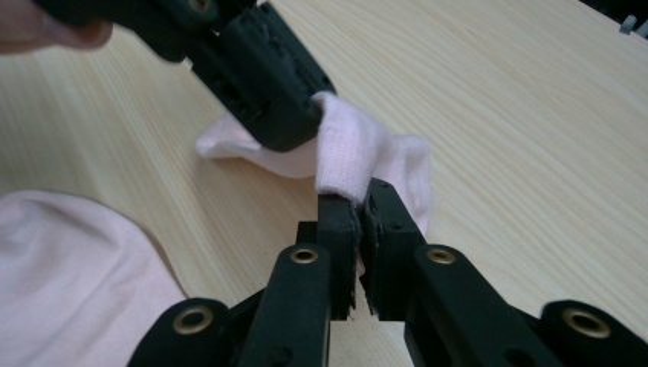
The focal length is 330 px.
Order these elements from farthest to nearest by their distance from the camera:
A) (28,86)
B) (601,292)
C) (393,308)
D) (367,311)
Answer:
(28,86) > (601,292) > (367,311) > (393,308)

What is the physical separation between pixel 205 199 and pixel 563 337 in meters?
0.171

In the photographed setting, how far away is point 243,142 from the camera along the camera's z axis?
0.524ft

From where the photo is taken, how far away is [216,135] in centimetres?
18.5

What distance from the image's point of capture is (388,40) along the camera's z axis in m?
0.285

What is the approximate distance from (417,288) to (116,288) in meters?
0.143

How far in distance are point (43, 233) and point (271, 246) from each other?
0.348 ft

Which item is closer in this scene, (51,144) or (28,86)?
(51,144)

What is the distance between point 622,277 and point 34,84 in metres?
0.383

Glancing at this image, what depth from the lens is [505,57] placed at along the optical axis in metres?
0.292

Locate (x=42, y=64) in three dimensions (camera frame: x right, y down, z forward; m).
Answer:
(-0.192, -0.081, 0.225)

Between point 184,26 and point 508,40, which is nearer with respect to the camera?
point 184,26

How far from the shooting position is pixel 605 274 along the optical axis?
19.2 cm

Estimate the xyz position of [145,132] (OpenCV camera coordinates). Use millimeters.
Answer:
(-110, -32, 206)

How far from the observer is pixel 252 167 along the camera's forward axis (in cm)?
20.2

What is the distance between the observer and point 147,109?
215 mm

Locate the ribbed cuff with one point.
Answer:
(347, 150)

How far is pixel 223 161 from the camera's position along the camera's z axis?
0.661 feet
